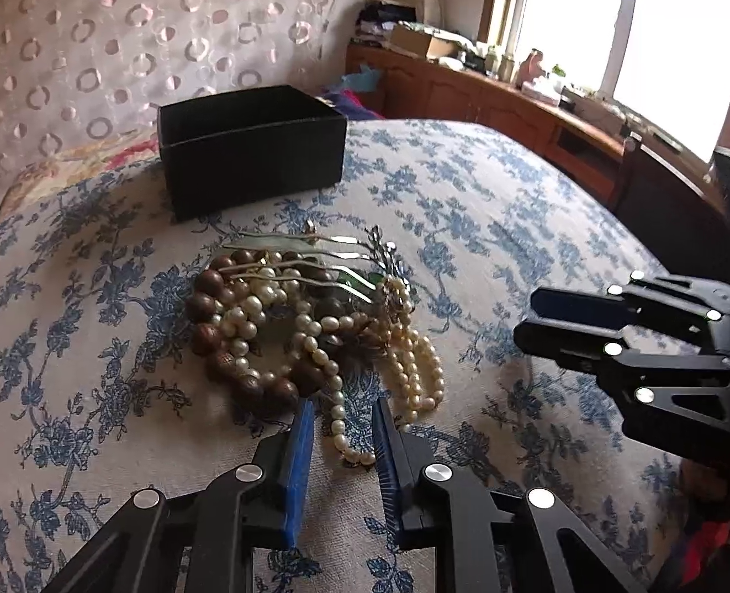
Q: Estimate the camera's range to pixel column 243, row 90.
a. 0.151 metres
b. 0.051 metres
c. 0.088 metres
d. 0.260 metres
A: d
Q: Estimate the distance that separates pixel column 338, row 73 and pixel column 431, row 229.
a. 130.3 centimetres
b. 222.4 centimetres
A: b
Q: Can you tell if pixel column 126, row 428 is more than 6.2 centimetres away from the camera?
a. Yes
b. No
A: a
